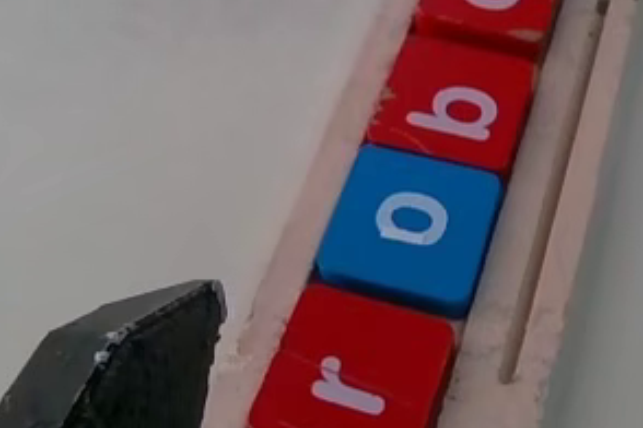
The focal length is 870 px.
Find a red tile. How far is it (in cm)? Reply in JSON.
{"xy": [351, 391], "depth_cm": 15.4}
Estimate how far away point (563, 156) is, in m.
0.188
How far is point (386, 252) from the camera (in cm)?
16.8
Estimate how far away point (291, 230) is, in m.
0.176
